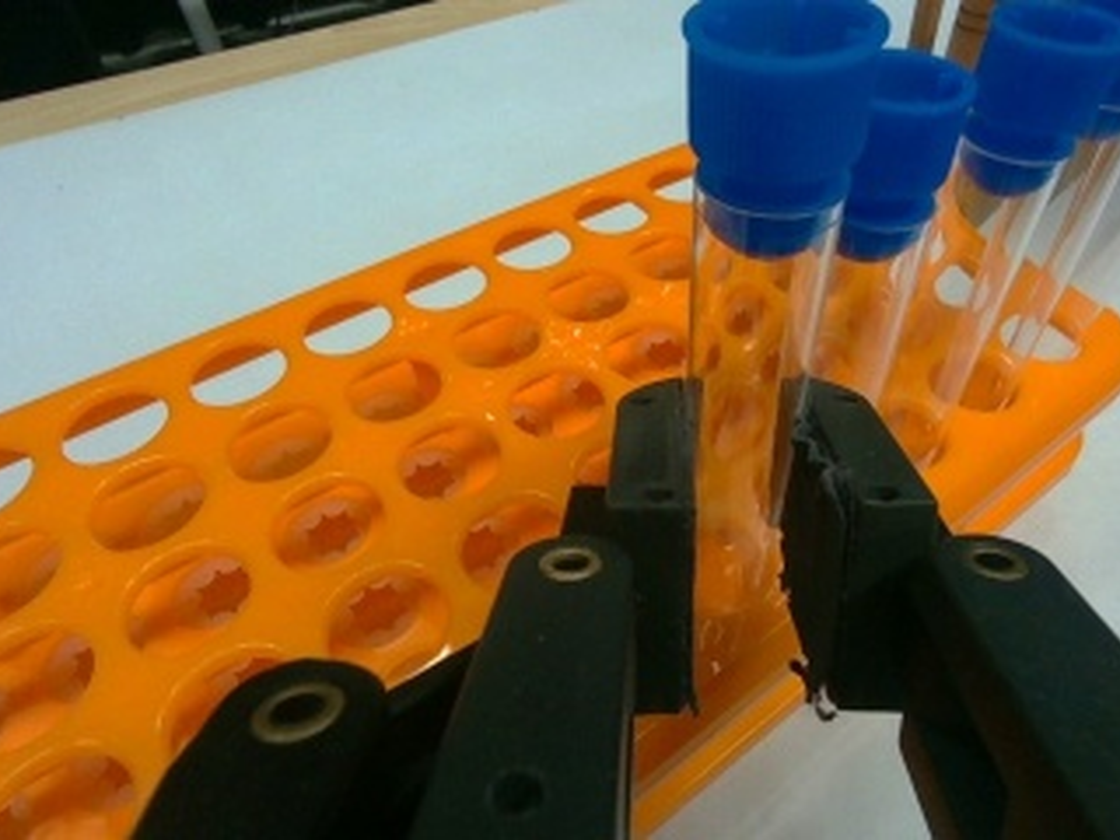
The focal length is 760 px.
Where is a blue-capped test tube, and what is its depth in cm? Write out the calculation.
Pixel: (925, 85)
Endpoints: (852, 388), (930, 58)
Size in the image = √((930 - 852)² + (388 - 58)²) = 339 px
True size ≈ 3.8 cm
Depth = focal length × true size / size in the image = 760 × 3.8 / 339 = 8.5 cm
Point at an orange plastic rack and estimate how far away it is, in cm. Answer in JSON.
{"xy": [264, 498], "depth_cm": 12.9}
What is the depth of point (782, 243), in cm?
6.3
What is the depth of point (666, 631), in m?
0.080
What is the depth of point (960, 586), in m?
0.068
